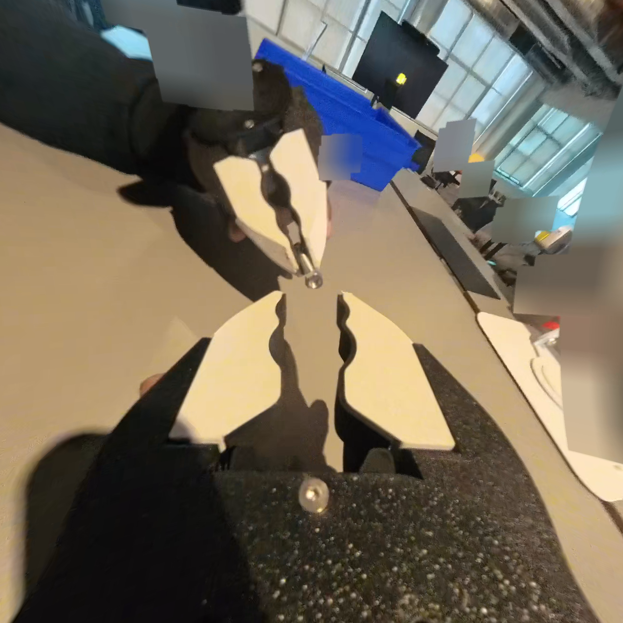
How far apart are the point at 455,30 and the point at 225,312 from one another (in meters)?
7.552

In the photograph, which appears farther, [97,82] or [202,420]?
[97,82]

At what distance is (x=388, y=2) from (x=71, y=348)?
7.102 meters

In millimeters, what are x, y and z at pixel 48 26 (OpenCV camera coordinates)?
(-191, -207, 190)

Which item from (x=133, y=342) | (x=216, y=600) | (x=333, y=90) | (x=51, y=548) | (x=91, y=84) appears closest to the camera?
(x=216, y=600)

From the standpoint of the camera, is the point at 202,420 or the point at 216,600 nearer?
the point at 216,600

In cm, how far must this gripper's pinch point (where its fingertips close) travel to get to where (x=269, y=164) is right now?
9.6

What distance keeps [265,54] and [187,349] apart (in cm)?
58.4

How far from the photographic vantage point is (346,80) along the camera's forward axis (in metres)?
4.654

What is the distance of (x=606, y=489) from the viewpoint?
0.831 feet

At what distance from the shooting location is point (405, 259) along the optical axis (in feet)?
1.307

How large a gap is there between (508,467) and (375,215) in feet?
1.476

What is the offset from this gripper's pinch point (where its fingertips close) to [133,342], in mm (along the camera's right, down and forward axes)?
(-108, 29, 15)

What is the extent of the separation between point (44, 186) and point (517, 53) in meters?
7.953

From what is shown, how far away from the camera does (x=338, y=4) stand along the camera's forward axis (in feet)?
14.509

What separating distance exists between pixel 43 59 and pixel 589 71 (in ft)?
24.819

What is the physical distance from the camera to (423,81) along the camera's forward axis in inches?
175.86

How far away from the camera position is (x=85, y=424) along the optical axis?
12.6 cm

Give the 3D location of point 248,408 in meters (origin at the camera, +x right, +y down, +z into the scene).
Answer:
(-0.016, 0.025, 0.068)

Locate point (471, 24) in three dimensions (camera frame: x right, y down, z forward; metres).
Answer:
(2.969, -5.315, 4.846)

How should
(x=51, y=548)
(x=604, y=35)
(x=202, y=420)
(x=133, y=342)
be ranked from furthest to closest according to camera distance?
(x=604, y=35)
(x=133, y=342)
(x=51, y=548)
(x=202, y=420)

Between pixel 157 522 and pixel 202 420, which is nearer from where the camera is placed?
pixel 157 522

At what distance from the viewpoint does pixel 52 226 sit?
0.600 ft

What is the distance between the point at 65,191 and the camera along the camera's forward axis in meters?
0.206

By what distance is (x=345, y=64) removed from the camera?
4.880m

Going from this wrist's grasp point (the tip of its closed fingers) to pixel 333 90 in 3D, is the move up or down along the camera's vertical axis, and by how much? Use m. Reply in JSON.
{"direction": "up", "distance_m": 0.445}

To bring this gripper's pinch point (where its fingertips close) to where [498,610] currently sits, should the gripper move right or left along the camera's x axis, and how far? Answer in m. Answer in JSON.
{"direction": "right", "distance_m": 0.027}
